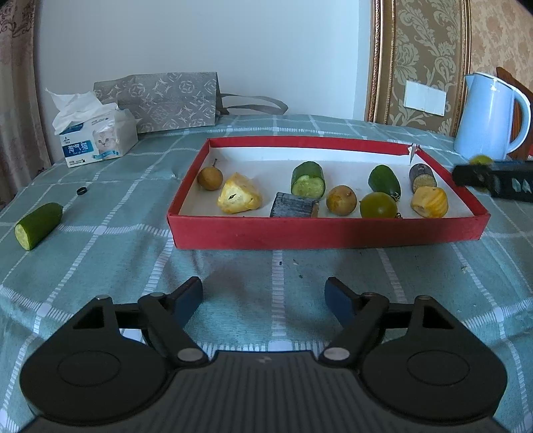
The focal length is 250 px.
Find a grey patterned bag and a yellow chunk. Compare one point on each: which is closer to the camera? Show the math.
Grey patterned bag: pixel (173, 100), depth ≈ 44.5 cm
Yellow chunk: pixel (239, 196), depth ≈ 21.5 cm
Depths: 21.5 < 44.5
Answer: yellow chunk
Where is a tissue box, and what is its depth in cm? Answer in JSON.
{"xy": [108, 136], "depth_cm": 34.3}
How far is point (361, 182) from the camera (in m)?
0.29
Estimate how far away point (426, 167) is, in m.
0.26
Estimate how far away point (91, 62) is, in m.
0.59
